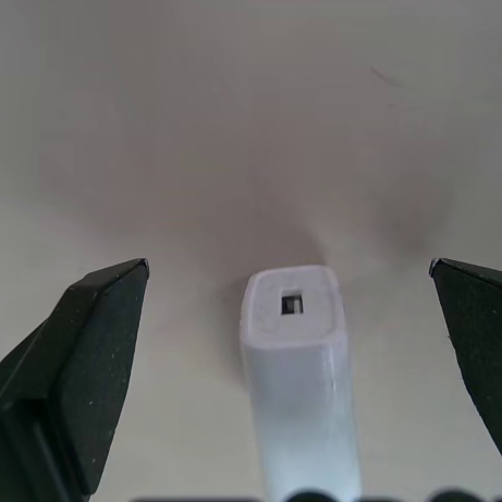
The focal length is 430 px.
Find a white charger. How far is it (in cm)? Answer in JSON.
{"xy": [292, 351], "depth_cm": 8.5}
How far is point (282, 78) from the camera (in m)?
0.090
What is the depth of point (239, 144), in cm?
9.6
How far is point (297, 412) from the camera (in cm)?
9.0
